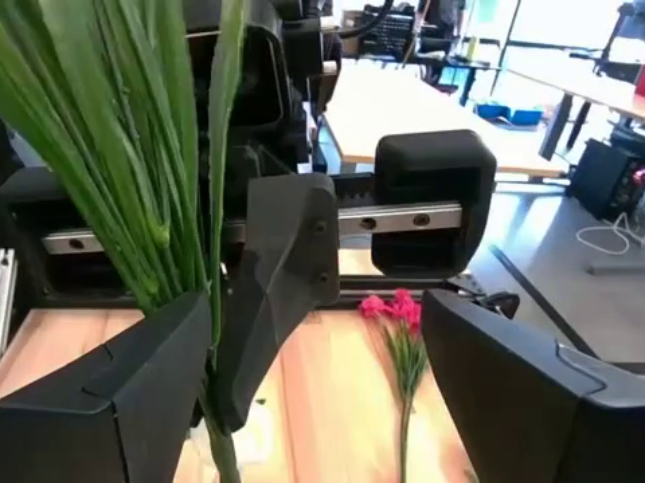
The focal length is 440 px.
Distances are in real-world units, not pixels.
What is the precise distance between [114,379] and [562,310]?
98.80 inches

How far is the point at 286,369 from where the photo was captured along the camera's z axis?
23.51 inches

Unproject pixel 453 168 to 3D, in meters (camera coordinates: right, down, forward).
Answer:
(0.044, -0.025, 0.152)

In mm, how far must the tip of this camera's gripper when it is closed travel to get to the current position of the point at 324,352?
544

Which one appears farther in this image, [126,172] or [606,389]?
[126,172]

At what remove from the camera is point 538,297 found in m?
2.321

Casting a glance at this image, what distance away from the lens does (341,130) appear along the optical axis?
1.602 m

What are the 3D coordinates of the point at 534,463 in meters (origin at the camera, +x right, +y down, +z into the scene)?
(0.034, 0.036, 0.073)

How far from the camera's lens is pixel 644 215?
319.6 centimetres

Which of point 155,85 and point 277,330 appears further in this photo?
point 277,330

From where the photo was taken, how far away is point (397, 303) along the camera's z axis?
71.7cm

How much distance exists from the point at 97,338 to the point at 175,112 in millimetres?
594

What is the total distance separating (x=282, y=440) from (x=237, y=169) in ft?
1.409

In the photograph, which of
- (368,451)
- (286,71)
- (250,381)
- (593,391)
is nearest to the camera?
(593,391)

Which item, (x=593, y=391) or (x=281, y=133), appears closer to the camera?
(x=593, y=391)

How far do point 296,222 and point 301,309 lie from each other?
39 millimetres

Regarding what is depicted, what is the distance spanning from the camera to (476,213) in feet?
0.534

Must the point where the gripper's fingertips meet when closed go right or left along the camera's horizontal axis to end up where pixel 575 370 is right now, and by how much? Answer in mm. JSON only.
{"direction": "right", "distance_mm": 38}

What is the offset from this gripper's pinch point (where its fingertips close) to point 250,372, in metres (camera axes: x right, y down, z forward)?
(-0.020, 0.018, 0.008)

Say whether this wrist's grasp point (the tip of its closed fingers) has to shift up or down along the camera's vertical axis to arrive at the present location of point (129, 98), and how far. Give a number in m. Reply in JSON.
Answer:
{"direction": "up", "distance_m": 0.048}

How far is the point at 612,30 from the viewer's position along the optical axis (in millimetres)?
3427

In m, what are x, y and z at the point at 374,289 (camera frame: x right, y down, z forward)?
(0.086, 0.081, 0.758)

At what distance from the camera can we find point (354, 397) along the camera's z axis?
1.883ft

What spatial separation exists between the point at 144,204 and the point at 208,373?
0.046 metres

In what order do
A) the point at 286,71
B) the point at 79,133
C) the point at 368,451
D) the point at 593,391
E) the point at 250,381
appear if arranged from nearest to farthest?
the point at 593,391, the point at 79,133, the point at 250,381, the point at 286,71, the point at 368,451

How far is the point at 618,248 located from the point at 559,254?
16.55 inches

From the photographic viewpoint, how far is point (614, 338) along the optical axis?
2095mm
